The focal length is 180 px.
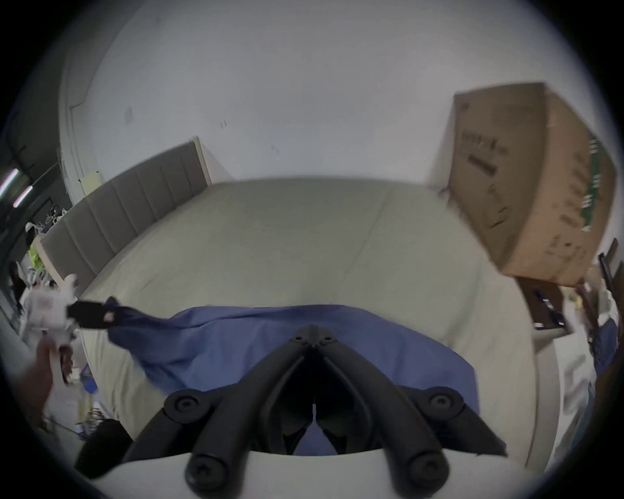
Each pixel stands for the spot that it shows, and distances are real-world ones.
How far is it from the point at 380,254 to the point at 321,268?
140mm

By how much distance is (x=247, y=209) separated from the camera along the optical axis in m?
0.66

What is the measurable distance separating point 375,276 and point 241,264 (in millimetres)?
301

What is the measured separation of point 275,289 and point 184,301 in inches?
8.37

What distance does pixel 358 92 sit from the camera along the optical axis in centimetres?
60.9

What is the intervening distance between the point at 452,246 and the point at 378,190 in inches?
15.64

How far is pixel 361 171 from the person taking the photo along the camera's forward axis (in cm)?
85.0

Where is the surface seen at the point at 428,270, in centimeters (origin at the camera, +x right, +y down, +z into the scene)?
(25.1, 4.4, 34.7)

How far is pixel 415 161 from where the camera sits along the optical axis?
2.378 ft

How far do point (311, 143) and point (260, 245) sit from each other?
653mm

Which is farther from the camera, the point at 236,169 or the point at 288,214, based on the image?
the point at 236,169

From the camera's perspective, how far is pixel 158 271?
1.389ft

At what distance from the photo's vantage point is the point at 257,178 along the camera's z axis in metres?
1.01

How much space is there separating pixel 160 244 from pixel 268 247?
466mm

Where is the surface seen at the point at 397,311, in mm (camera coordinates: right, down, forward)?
(148, 106, 285)

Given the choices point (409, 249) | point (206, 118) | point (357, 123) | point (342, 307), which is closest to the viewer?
point (342, 307)

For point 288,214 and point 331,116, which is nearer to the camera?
point 288,214

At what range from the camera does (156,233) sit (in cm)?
62.8

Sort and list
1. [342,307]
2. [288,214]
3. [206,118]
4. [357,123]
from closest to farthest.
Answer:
[342,307]
[288,214]
[357,123]
[206,118]

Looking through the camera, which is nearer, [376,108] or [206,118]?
[376,108]

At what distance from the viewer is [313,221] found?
21.25 inches

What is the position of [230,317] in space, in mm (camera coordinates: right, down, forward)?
(-141, 117, 289)

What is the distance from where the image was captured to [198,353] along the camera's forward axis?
0.753ft
